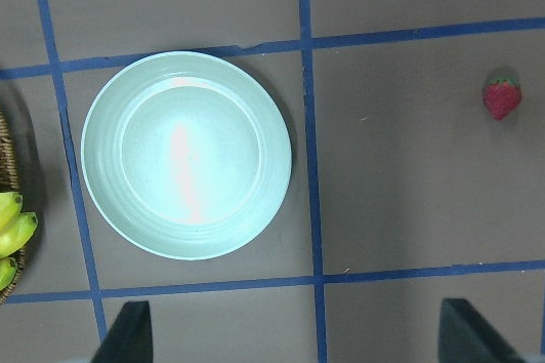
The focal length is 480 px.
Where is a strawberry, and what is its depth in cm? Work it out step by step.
Location: (501, 94)
Edges: (489, 82), (513, 109)
Span in the image = sqrt((513 - 489)**2 + (109 - 82)**2) = 36 px
Real span ~ 3.1 cm
Depth = focal length * real span / span in the image = 480 * 3.1 / 36 = 41.3 cm
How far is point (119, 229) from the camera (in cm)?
46.3
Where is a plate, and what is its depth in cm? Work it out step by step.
Location: (186, 144)
Edges: (81, 155), (290, 155)
Span in the image = 290 - 81 = 209 px
Real span ~ 19.6 cm
Depth = focal length * real span / span in the image = 480 * 19.6 / 209 = 45.0 cm
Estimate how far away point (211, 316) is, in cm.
51.5
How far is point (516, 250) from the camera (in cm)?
48.7
